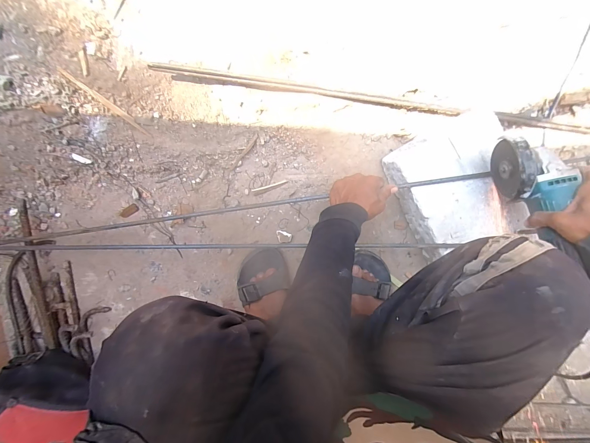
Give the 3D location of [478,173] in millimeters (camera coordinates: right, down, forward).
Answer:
(343, -90, 492)

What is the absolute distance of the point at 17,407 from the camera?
456 mm

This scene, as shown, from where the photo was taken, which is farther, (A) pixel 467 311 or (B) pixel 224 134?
(B) pixel 224 134

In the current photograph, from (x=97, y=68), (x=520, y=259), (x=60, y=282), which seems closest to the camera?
(x=520, y=259)

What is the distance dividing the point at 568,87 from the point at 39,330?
122.7 cm

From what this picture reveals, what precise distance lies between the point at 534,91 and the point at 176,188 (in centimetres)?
79.6

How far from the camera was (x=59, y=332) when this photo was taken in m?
0.519

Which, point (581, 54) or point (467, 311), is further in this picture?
point (581, 54)

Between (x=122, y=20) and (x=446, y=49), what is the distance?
23.42 inches

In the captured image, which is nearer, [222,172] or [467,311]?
[467,311]

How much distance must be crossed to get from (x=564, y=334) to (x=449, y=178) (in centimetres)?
30.9

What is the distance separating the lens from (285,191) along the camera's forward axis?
56.7 cm

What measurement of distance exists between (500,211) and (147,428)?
23.71 inches

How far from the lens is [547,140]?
59.7 centimetres

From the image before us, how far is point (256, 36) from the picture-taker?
49.0cm

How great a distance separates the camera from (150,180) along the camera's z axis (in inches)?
21.11

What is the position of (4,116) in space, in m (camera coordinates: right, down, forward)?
(-0.501, -0.180, 0.453)

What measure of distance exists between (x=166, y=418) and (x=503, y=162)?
560 millimetres

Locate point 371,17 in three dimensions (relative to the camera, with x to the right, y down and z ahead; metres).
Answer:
(0.142, -0.379, 0.489)

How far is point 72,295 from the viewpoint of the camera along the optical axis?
1.780ft

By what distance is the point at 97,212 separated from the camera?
0.534 metres

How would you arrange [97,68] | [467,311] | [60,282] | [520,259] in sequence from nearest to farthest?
[520,259]
[467,311]
[97,68]
[60,282]

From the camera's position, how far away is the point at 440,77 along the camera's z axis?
528mm
